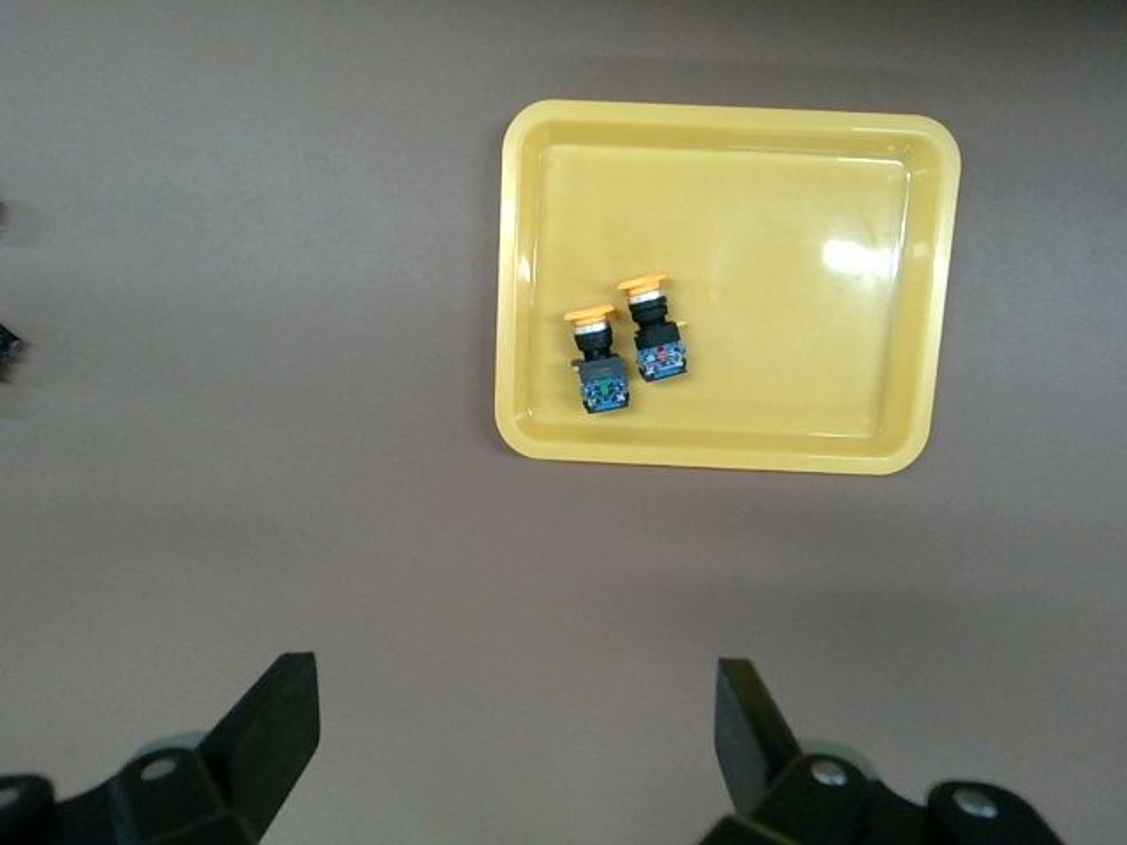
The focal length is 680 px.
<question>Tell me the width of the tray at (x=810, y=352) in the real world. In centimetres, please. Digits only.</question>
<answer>33.4</answer>
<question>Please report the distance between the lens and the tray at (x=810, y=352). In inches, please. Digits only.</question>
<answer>21.2</answer>
